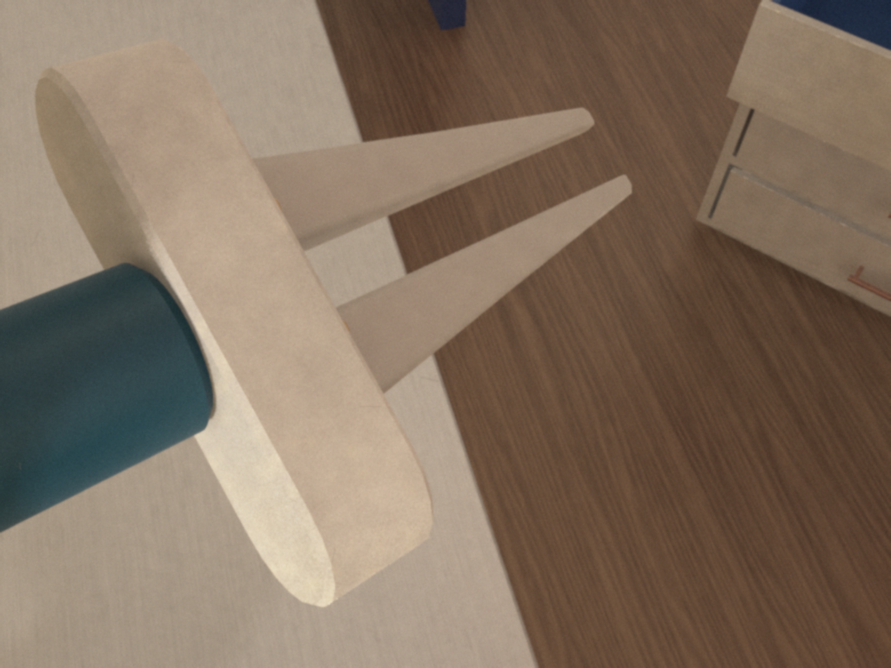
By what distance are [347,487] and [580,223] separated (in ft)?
0.394

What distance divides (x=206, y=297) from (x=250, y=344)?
1.4 centimetres

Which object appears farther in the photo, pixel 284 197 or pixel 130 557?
pixel 130 557

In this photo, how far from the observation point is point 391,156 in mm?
260

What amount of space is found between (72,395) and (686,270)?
1493 mm

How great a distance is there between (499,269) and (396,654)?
315 millimetres

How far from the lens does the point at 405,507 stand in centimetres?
21.6

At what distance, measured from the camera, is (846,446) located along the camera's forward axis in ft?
4.679

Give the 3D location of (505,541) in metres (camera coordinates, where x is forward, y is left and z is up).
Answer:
(1.339, -0.086, -0.296)

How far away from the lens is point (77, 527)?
0.547 m

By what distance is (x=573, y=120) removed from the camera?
29.6 cm

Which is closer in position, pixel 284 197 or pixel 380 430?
pixel 380 430

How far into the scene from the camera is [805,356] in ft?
4.957

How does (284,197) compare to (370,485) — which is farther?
(284,197)

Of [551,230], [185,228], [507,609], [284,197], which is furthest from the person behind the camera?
[507,609]

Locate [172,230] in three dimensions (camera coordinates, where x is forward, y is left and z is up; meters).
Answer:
(0.208, 0.061, 0.023)

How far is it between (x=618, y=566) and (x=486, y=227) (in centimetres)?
63.0

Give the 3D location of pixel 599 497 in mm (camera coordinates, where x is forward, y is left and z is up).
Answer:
(1377, -225, -241)

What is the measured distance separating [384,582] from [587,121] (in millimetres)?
323

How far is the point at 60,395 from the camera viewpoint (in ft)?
0.625

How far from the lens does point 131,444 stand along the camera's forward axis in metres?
0.203

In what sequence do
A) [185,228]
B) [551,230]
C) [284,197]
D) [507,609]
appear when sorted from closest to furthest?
[185,228] < [284,197] < [551,230] < [507,609]

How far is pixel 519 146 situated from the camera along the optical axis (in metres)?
0.283
